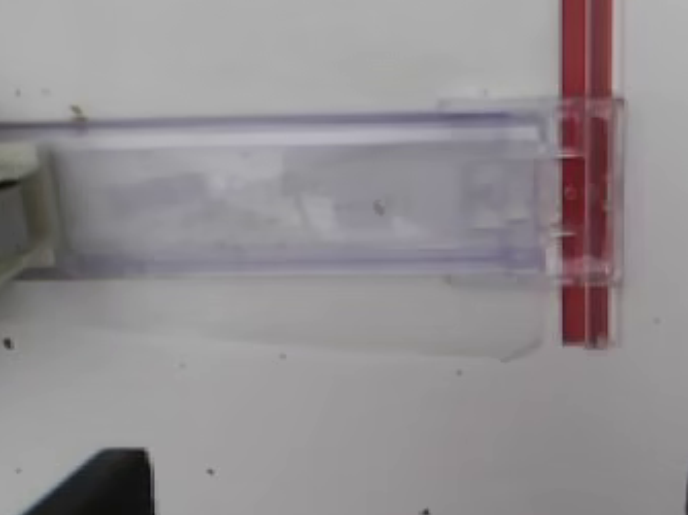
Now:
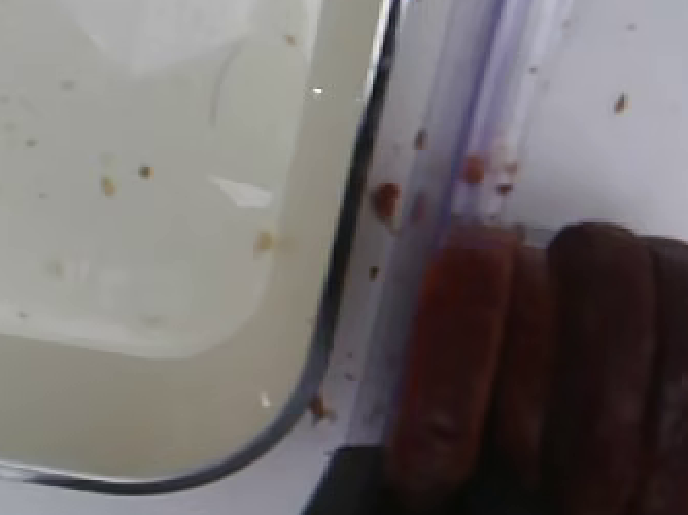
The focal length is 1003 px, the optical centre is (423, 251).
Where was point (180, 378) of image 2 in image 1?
out of view
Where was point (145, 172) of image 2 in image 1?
out of view
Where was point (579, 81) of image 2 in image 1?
out of view
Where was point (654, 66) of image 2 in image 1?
out of view
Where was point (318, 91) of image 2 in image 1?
out of view
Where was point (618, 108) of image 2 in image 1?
out of view
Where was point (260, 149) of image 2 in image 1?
out of view
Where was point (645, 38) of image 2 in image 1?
out of view
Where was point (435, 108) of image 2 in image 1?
out of view
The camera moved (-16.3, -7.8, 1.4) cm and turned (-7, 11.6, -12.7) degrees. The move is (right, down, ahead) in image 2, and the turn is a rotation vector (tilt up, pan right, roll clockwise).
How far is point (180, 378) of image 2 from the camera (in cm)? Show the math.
Match in image 1: out of view, so can't triangulate
Estimated depth ≈ 16.8 cm
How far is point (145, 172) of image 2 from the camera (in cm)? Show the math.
Match in image 1: out of view, so can't triangulate
Estimated depth ≈ 15.9 cm
